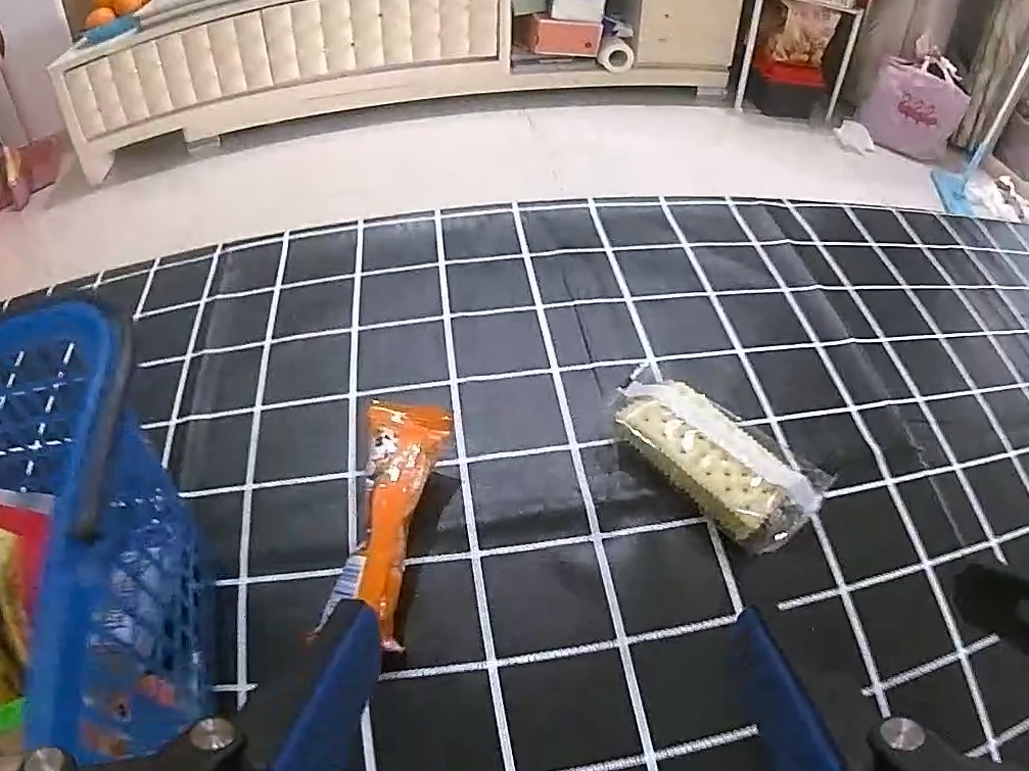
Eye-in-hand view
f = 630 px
<question>Please identify which of the mat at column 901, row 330 and the cracker pack at column 712, row 470 is nearest the camera.
a. the mat b. the cracker pack</question>
<answer>b</answer>
<question>Can you estimate how far the orange pack at column 392, row 509 is from the cracker pack at column 712, row 470?
a. 129 mm b. 61 mm c. 29 mm d. 276 mm</question>
<answer>a</answer>
<question>How far does the orange pack at column 392, row 509 lie from the point of view of this shot?
a. 116 mm b. 436 mm c. 225 mm</question>
<answer>c</answer>
<question>Please, the length of the cracker pack at column 712, row 470?
a. 99 mm b. 53 mm c. 28 mm d. 15 mm</question>
<answer>a</answer>
